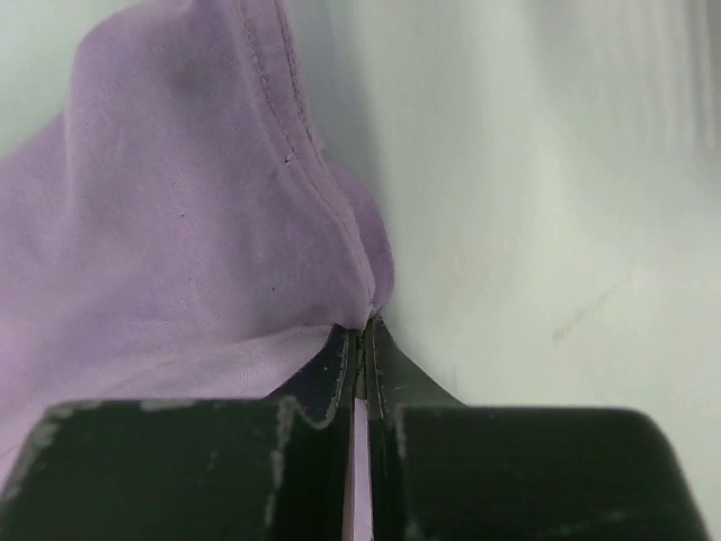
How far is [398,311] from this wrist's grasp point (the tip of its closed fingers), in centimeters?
1.6

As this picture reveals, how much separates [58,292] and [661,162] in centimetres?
20.7

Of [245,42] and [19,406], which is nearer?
[245,42]

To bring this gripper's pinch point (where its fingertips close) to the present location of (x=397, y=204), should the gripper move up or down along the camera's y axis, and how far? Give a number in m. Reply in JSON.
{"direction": "up", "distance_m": 0.039}

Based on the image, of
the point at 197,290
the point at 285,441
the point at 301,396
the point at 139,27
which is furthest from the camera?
the point at 197,290

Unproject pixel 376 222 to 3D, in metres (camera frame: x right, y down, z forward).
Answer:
(0.005, -0.016, 0.144)

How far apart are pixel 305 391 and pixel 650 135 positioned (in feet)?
0.442

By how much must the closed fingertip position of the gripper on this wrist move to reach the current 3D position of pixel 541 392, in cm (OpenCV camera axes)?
(7.1, 3.0, 1.6)

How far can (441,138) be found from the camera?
0.451 feet

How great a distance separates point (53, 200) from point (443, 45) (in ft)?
0.437

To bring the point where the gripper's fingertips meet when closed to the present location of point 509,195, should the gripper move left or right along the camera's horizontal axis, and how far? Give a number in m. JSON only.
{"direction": "right", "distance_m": 0.051}

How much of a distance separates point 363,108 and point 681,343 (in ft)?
0.472

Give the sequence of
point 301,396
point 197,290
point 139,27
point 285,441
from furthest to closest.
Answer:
point 197,290 > point 139,27 > point 301,396 > point 285,441

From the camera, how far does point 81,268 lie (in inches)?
5.58

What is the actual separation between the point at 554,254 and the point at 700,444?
10.4cm

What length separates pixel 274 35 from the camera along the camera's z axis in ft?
0.411

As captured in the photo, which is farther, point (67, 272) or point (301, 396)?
point (67, 272)

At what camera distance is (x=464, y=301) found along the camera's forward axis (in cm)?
15.6

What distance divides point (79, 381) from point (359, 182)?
12.3 centimetres

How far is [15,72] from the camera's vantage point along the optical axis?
133 mm

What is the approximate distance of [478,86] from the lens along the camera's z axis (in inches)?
5.23

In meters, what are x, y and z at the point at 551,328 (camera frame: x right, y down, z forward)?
(0.070, 0.021, 0.157)

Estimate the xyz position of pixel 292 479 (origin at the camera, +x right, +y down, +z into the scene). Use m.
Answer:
(-0.006, 0.017, 0.035)

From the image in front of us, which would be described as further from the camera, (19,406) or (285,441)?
(19,406)

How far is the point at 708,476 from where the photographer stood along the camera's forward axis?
0.170 m

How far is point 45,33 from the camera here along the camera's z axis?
0.425 ft

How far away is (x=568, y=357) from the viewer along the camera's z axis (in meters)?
0.161
